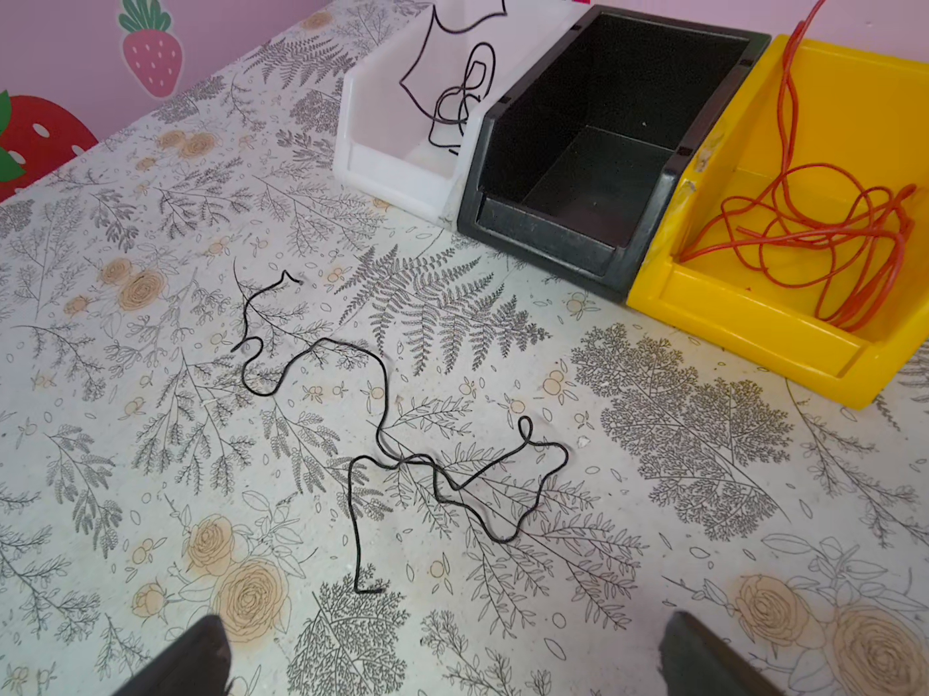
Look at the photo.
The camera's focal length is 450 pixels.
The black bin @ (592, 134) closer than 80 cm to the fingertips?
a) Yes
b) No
a)
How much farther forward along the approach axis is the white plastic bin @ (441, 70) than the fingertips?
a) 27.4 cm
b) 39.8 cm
b)
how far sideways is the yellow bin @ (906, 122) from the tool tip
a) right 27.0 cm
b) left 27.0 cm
a)
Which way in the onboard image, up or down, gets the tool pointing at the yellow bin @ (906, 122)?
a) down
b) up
b)
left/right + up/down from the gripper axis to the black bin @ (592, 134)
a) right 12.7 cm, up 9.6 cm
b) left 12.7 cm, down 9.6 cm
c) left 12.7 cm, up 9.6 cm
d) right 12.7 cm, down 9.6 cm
a)
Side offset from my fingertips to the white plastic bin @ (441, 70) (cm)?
right 0.2 cm
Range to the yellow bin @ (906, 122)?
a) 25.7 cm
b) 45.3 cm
a)
